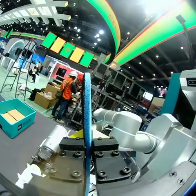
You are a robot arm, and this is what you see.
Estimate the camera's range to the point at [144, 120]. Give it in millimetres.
Roughly 4527 millimetres
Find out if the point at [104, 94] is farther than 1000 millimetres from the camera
Yep
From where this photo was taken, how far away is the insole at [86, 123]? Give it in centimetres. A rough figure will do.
Roughly 9 centimetres
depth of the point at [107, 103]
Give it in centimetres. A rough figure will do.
Roughly 256 centimetres
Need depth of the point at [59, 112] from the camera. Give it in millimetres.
Roughly 2454 millimetres
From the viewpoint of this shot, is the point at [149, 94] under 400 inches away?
Yep
